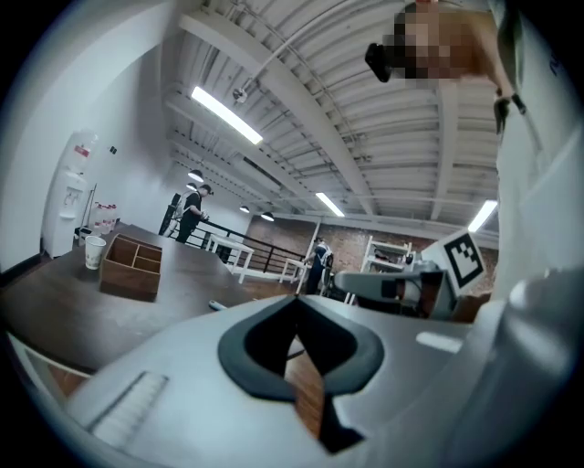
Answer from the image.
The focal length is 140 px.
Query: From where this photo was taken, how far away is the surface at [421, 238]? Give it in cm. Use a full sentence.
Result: From the viewpoint of this photo, the surface at [421, 238] is 280.8 centimetres away.
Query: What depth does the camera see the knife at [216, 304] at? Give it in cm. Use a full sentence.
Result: The camera sees the knife at [216, 304] at a depth of 41.2 centimetres.
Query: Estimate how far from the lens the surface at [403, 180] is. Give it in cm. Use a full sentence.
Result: The z-distance from the camera to the surface at [403, 180] is 212.8 centimetres.
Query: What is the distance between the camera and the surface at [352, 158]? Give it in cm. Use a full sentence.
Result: Measured from the camera, the surface at [352, 158] is 217.3 centimetres away.
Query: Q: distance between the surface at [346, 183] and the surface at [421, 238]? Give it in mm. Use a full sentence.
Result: The straight-line distance between the surface at [346, 183] and the surface at [421, 238] is 2469 millimetres.
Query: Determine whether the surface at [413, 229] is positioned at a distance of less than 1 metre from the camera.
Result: No.
